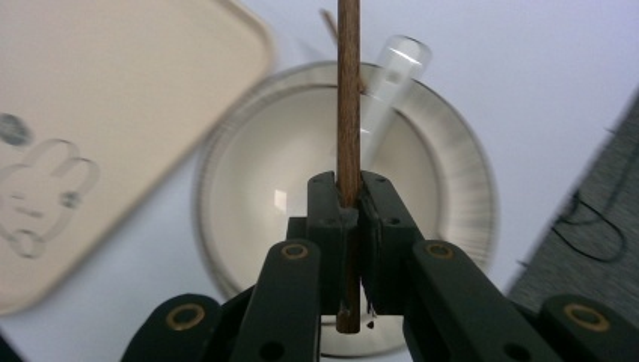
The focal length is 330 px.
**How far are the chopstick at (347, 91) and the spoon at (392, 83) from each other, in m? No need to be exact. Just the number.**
0.07

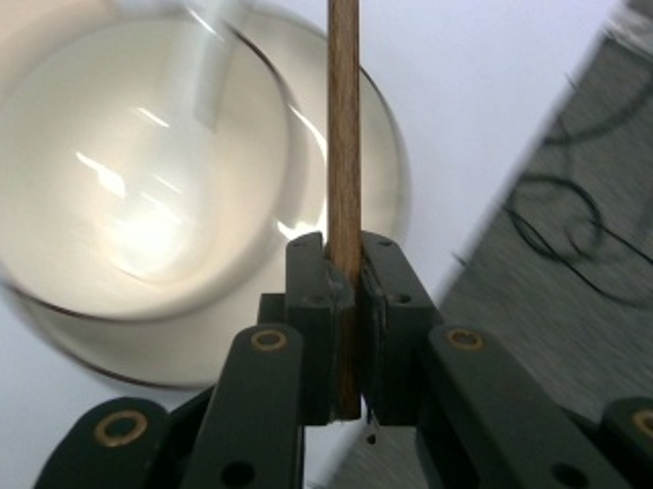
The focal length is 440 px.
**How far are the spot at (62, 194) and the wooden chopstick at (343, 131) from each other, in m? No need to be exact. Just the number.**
0.14

